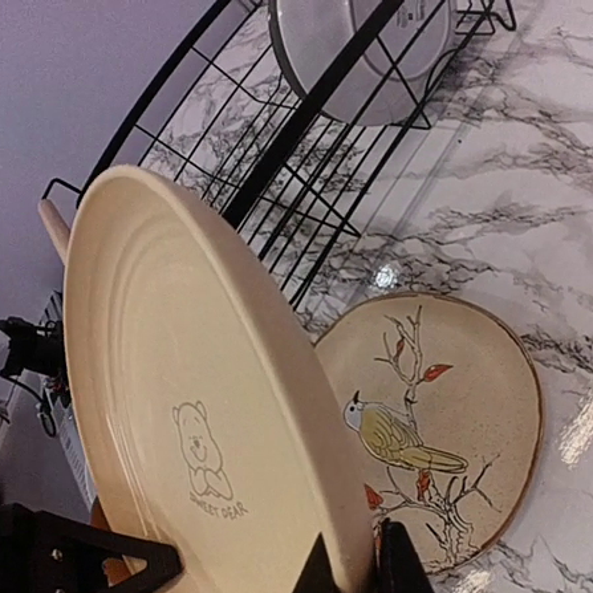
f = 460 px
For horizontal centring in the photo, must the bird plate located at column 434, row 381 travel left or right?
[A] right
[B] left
B
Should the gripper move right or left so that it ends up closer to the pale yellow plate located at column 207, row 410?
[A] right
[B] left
B
